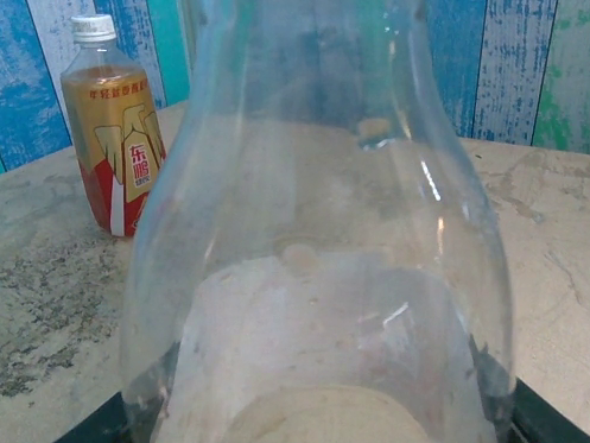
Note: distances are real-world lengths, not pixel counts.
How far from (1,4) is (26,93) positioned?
103mm

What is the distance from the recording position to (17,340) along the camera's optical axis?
1.055ft

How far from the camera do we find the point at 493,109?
620 mm

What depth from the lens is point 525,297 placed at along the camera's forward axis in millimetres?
325

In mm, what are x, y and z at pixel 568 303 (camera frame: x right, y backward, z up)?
(193, -317, -58)

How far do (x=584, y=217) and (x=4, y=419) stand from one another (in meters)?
0.465

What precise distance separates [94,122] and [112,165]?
1.46 inches

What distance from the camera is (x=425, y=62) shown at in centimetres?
62.2

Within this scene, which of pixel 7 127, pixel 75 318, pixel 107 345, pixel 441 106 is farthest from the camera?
pixel 441 106

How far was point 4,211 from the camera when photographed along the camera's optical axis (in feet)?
1.587

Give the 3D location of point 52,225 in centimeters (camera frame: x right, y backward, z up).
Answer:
(-23.1, -45.4, -0.3)

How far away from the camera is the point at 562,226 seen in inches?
15.81

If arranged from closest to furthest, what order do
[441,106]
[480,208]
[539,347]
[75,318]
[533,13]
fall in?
[539,347], [75,318], [480,208], [533,13], [441,106]

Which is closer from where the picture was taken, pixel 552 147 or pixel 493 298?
pixel 493 298

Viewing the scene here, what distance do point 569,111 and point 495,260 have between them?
33.3 cm

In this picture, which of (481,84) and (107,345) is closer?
(107,345)

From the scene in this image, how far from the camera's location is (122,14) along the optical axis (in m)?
0.684

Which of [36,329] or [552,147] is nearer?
[36,329]

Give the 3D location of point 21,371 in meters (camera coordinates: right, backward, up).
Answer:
(-0.168, -0.297, -0.092)

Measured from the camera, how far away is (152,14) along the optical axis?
73.0 centimetres

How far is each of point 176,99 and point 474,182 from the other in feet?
1.787

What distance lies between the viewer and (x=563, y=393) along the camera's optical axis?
0.838ft

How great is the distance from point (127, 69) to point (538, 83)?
0.496 m
